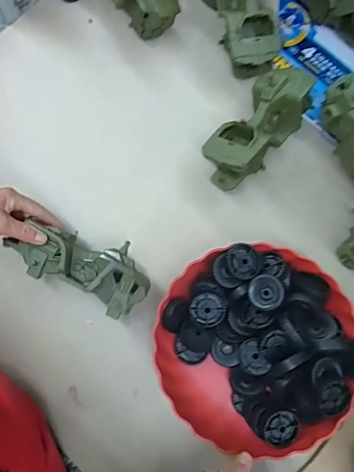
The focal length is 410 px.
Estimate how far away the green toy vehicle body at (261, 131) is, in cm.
56.3
